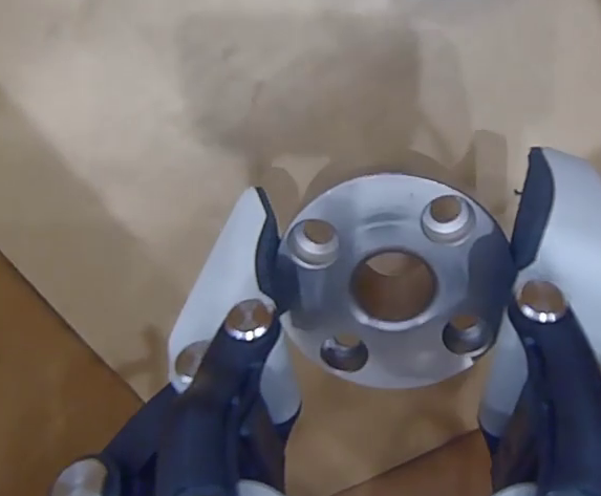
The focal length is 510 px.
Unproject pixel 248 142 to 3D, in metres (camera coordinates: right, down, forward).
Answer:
(-0.016, -0.032, 0.155)

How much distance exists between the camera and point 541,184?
9.8 centimetres

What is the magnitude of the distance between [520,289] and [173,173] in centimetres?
11.6

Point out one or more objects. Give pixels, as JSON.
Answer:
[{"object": "metal flange", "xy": [388, 288]}]

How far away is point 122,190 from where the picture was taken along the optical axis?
169 millimetres

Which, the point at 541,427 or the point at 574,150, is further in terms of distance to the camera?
the point at 574,150

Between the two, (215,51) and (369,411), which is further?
(369,411)

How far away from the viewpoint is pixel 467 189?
0.15m

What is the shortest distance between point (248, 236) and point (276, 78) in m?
0.06

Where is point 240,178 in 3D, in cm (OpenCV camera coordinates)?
(-1.9, -2.1, 16.1)

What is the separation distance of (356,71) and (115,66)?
0.07m

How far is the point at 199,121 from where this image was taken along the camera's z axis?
155 millimetres

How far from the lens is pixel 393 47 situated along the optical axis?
5.35 inches

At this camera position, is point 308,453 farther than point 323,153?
Yes

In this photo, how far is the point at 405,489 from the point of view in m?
0.19

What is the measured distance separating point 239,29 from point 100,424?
12.9 cm

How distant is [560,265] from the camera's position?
0.274 ft

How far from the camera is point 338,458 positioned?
0.20m
